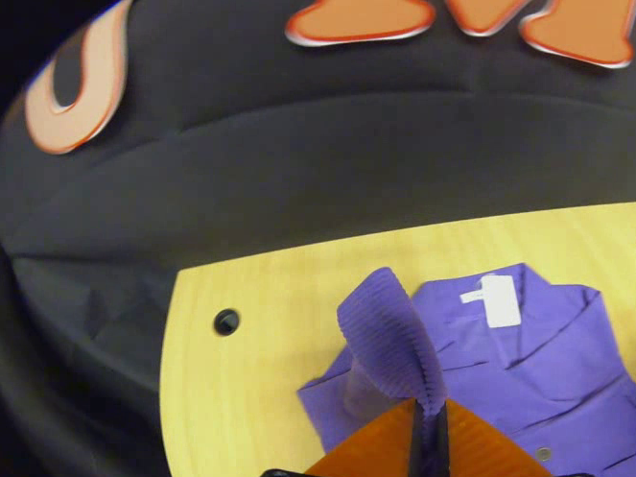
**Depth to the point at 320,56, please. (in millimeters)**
Approximately 260mm

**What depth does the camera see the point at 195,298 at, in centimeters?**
Approximately 59.8cm

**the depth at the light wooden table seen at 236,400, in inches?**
Approximately 16.4in

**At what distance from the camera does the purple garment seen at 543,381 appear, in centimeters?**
Approximately 29.1cm

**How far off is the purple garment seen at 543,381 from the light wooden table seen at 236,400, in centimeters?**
Approximately 46.8cm

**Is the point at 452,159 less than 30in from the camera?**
Yes

